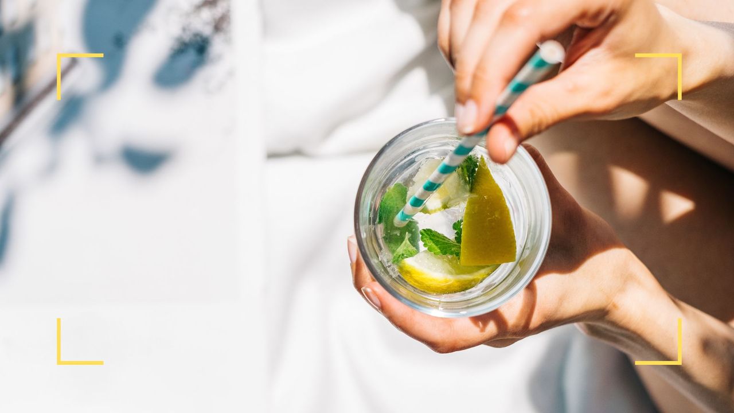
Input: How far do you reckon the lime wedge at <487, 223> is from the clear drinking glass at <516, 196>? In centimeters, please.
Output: Roughly 3.8 cm
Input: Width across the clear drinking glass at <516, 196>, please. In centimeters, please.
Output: Roughly 8.0 cm
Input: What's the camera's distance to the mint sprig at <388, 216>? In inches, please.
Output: Roughly 13.9 in
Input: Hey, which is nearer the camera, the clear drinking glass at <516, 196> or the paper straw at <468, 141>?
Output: The paper straw
